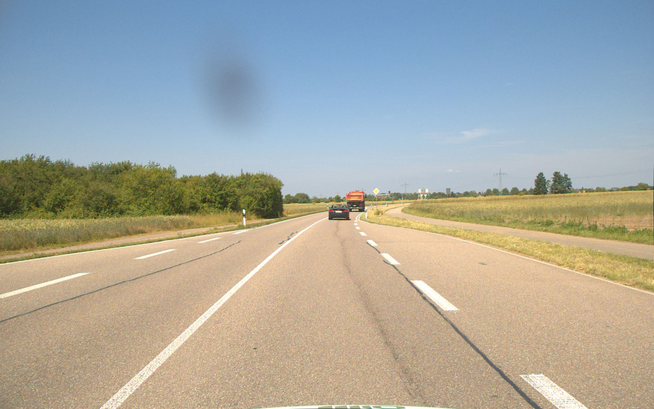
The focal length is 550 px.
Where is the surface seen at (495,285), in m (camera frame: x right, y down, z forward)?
(3.05, 1.50, 10.28)

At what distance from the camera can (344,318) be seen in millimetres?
7342

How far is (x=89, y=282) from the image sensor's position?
10414 mm

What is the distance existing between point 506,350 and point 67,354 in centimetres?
450

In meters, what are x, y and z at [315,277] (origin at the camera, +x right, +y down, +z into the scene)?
(-0.34, 1.50, 11.35)

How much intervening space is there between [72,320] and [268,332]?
2659 millimetres

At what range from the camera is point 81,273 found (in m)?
11.7

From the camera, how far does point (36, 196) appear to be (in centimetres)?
5375

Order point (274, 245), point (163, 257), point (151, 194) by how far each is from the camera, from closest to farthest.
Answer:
1. point (163, 257)
2. point (274, 245)
3. point (151, 194)

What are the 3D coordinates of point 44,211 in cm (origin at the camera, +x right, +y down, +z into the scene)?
(-2756, 92, 5273)

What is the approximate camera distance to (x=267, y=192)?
71.6 meters

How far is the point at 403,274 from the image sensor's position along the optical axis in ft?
39.2

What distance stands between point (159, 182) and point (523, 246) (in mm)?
44799

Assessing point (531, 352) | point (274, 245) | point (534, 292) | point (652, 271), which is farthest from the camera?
point (274, 245)

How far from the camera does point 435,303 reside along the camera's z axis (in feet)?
27.8

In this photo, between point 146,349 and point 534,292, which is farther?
point 534,292

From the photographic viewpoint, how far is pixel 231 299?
8.71m

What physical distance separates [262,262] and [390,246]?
661 centimetres

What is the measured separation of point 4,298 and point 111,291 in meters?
1.56

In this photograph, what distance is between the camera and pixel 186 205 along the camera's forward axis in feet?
187

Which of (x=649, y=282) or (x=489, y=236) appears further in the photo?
(x=489, y=236)

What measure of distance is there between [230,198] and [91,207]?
15833 millimetres

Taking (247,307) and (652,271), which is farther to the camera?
(652,271)
